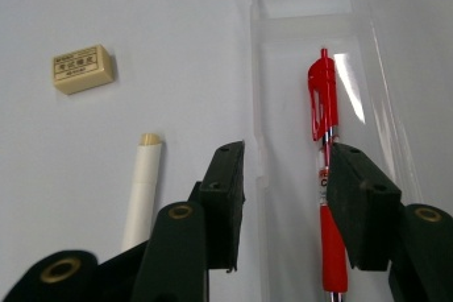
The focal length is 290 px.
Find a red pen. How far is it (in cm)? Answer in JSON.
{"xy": [324, 92], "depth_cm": 16.2}
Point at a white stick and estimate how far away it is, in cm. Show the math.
Location: (142, 183)
Endpoints: (130, 191), (155, 194)
Size in the image = √((155 - 130)² + (194 - 191)²) = 25 px
Physical size ≈ 1.3 cm
Distance from the camera = focal length · physical size / size in the image = 290 · 1.3 / 25 = 15.1 cm
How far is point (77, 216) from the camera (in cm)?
15.8
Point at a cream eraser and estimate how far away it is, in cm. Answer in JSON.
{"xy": [82, 67], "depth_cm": 17.7}
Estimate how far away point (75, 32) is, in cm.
20.3
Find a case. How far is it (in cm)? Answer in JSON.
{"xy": [375, 85], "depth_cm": 17.2}
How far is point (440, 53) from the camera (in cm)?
17.7
